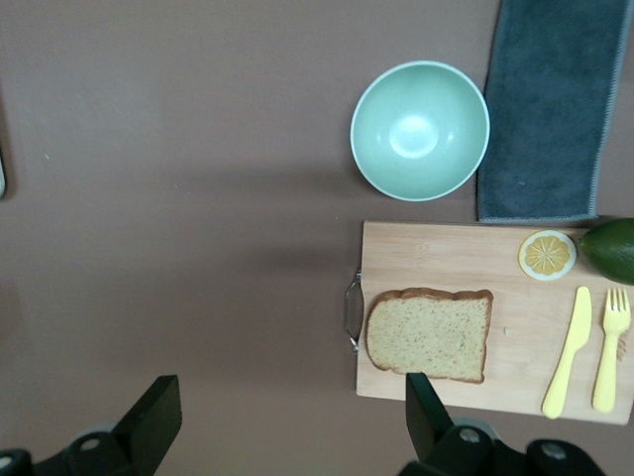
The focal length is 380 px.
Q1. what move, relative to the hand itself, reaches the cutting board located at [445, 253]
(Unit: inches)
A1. 6.3 in to the right, then 0.4 in up, then 11.2 in forward.

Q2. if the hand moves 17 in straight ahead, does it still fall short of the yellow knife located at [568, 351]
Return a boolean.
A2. False

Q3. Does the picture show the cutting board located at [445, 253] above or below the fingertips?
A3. Above.

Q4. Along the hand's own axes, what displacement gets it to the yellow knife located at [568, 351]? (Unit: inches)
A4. 12.1 in to the right, then 4.2 in down, then 10.7 in forward.

